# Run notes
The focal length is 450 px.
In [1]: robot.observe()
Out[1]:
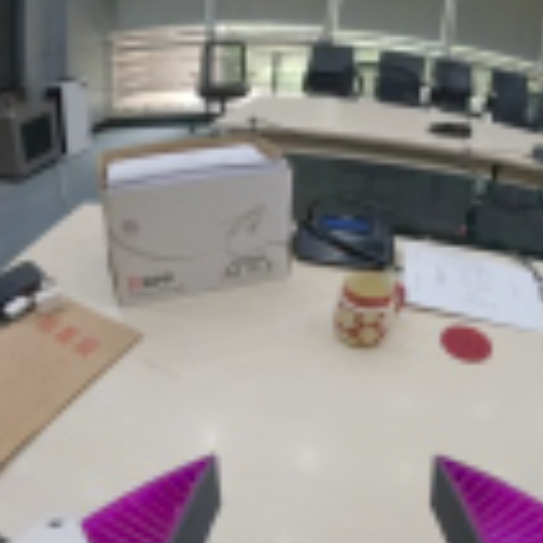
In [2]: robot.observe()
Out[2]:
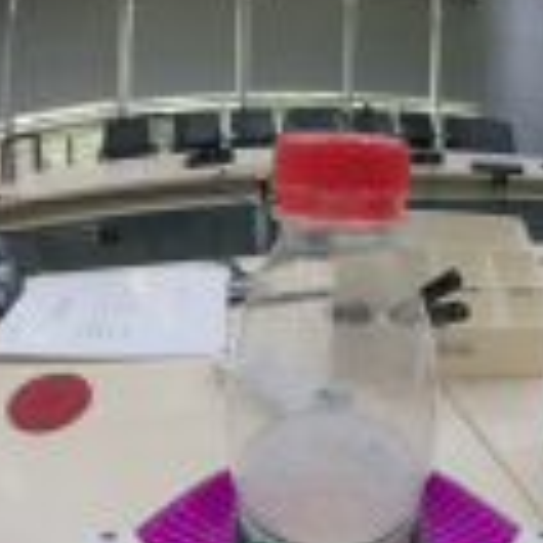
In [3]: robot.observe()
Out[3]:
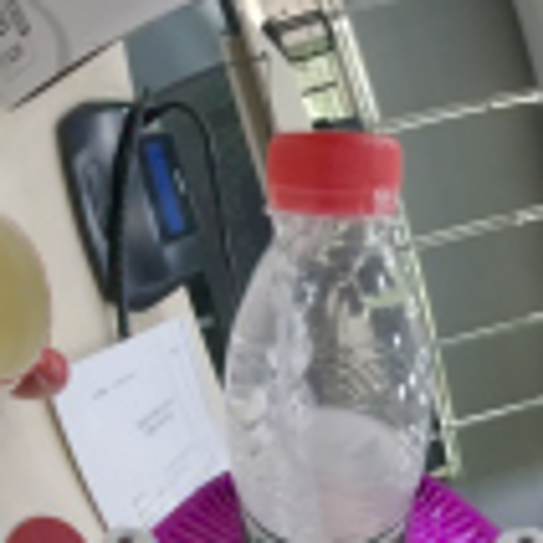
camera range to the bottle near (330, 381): 8.9 cm.
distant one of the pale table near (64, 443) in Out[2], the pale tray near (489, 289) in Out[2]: The pale tray.
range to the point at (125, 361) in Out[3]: 36.6 cm.
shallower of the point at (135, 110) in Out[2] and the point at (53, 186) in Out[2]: The point at (53, 186) in Out[2].
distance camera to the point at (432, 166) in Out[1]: 183.3 cm.
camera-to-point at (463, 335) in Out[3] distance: 511.6 cm.
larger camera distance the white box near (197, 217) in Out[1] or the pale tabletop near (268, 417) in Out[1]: The white box.
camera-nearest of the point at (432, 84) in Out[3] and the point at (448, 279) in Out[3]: The point at (432, 84) in Out[3].
